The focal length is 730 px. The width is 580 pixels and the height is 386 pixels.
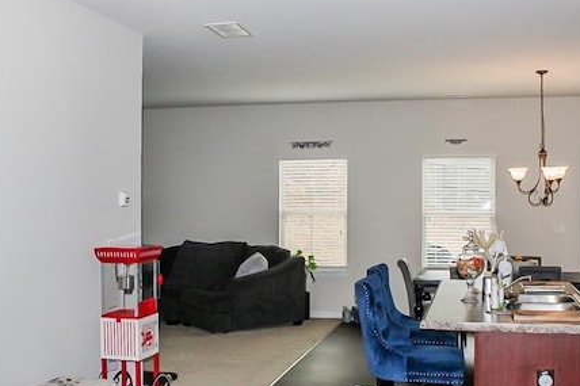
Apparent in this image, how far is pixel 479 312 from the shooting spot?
360 cm

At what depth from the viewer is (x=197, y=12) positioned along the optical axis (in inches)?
193

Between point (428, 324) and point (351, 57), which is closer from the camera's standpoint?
point (428, 324)

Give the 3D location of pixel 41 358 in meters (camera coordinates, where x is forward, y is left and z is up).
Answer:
(4.28, 1.45, -0.97)

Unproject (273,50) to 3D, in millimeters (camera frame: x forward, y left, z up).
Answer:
(6064, 137, 1166)

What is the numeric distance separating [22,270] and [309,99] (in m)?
5.30

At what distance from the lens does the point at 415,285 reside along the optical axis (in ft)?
20.5

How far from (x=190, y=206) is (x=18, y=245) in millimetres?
5481

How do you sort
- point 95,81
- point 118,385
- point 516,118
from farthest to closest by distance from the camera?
point 516,118, point 95,81, point 118,385

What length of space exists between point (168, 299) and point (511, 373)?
18.5ft

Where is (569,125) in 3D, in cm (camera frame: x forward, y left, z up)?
(844, -326, 79)

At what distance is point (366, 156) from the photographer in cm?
896

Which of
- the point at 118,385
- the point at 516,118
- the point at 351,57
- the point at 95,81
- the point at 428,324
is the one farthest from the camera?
the point at 516,118

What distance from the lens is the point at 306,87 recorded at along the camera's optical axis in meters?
7.92

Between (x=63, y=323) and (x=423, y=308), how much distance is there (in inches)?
137

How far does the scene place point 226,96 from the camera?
8.62 meters

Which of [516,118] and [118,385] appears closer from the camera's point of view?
[118,385]

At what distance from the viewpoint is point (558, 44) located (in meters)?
5.71

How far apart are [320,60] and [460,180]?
121 inches

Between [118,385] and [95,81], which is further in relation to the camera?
[95,81]

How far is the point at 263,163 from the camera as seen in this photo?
9.29 meters

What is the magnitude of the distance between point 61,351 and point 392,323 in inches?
80.6

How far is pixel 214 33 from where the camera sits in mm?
5461
